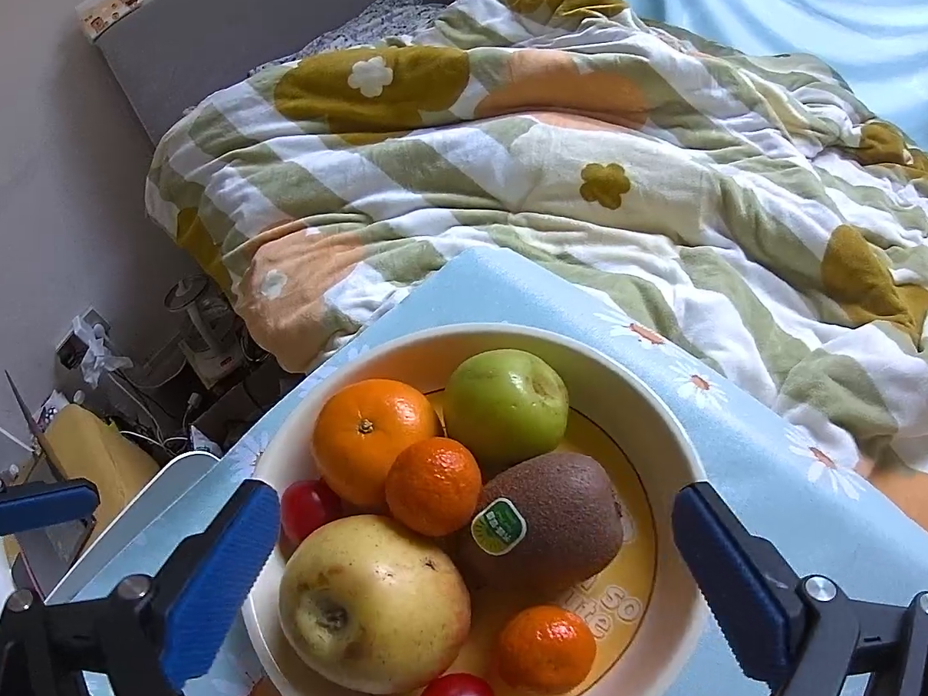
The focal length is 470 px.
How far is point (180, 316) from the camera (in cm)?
112.3
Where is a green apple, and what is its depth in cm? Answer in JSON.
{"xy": [505, 409], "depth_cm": 18.0}
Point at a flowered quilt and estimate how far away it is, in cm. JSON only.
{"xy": [624, 168], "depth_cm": 54.9}
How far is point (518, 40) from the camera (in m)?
0.74
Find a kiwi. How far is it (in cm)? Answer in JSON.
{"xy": [544, 520], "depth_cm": 15.2}
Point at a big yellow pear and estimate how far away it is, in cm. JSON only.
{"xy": [373, 601], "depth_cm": 13.0}
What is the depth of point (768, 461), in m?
0.20
